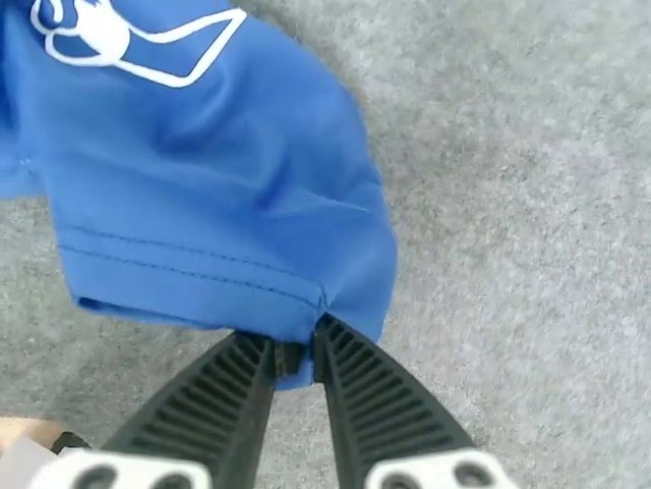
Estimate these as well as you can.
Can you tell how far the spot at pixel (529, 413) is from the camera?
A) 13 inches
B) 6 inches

A) 13 inches

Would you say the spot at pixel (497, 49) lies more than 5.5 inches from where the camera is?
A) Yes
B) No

A) Yes

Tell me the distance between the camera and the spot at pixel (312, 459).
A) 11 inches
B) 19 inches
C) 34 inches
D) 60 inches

A) 11 inches

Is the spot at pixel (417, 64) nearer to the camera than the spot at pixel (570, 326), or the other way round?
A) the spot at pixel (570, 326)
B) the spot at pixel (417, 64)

B) the spot at pixel (417, 64)

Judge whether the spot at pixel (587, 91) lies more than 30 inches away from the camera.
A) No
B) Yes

A) No

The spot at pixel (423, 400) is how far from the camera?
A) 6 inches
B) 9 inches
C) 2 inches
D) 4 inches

D) 4 inches

